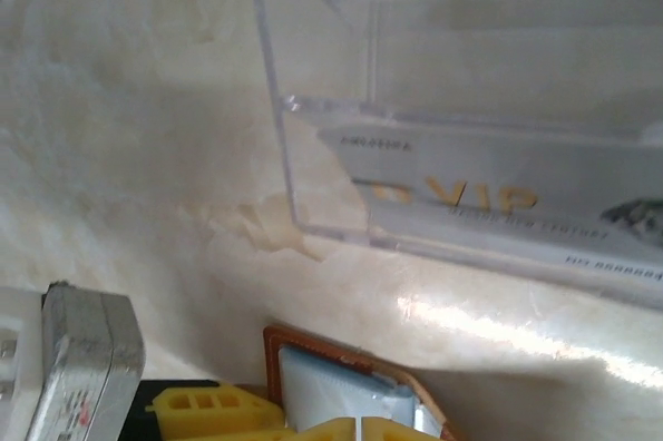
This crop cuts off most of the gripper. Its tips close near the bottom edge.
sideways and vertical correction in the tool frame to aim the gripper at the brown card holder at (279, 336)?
left 3.6cm / down 4.4cm

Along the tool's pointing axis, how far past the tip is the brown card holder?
10.2cm

